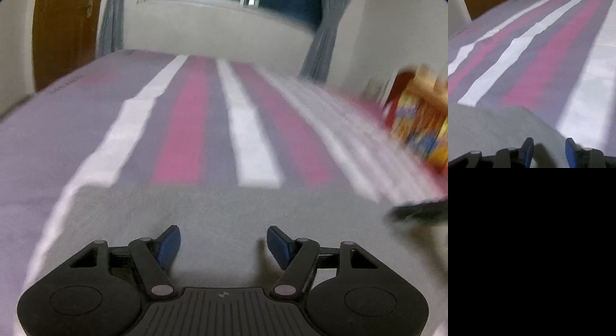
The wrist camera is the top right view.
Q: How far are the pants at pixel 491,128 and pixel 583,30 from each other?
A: approximately 29 cm
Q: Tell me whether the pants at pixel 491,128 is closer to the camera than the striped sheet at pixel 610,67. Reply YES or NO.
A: YES
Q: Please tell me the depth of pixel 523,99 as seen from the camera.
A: approximately 22 cm
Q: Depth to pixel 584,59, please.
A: approximately 26 cm
